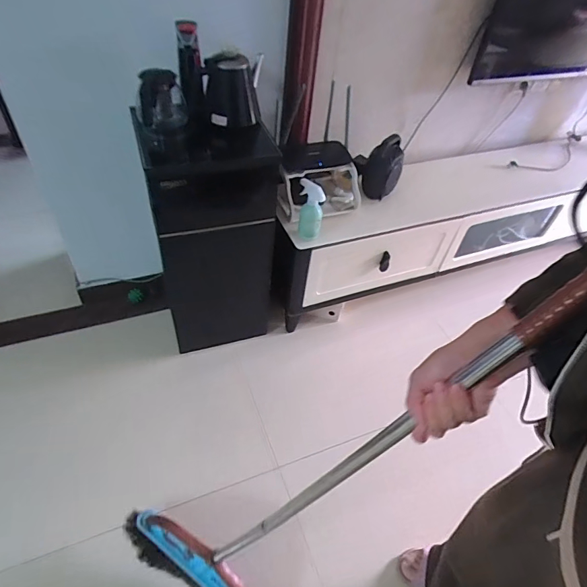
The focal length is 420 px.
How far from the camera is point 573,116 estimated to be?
6.305ft

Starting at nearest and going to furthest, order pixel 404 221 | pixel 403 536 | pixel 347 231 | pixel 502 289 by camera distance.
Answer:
pixel 403 536 < pixel 347 231 < pixel 404 221 < pixel 502 289

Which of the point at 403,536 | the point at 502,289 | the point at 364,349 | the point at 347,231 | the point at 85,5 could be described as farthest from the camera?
the point at 502,289

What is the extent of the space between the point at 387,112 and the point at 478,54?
0.429 m

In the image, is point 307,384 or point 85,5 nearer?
point 85,5

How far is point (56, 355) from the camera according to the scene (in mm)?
1442

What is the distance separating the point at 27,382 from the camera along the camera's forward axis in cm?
121.9

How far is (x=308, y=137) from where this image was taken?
1.387m

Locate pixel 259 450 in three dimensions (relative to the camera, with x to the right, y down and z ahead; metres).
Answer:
(-0.119, 0.551, 1.456)

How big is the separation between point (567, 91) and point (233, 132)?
1.597m

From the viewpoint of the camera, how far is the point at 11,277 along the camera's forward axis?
1.511 m

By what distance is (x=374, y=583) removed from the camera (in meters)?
1.072

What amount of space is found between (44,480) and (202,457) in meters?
0.455

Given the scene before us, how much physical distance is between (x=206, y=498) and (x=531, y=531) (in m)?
0.960

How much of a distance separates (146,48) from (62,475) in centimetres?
121.2

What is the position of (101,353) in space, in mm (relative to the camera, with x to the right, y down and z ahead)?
(-695, 218, 1502)

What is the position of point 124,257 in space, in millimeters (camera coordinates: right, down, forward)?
(-602, -128, 1477)

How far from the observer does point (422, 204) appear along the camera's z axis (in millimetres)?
1530

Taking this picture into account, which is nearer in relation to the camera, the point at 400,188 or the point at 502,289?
the point at 400,188

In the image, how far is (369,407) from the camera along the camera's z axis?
1.573 meters

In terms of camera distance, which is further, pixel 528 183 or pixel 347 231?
pixel 528 183

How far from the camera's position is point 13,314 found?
1.551 meters

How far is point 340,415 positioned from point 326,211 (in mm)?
752
